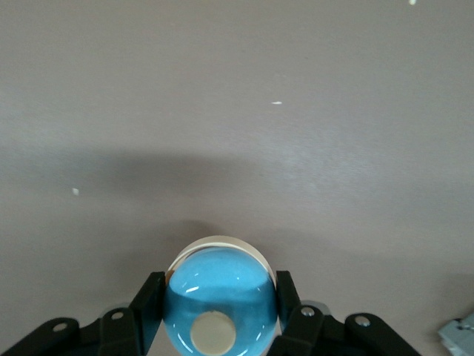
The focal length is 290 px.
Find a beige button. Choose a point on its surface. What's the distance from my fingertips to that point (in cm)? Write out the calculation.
Where the fingertips would meet: at (219, 283), depth ≈ 16.4 cm
Beige button: at (212, 329), depth ≈ 12.2 cm
Forward = object depth - fingertip depth = 12.2 - 16.4 = -4.2 cm
Right of the fingertips ≈ 0.0 cm
Down from the fingertips ≈ 0.5 cm
Straight-line distance = sqrt(forward^2 + right^2 + down^2) = sqrt((-4.2)^2 + 0.0^2 + 0.5^2) = 4.2 cm
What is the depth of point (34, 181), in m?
0.216
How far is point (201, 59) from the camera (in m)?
0.215
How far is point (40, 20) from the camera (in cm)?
21.1
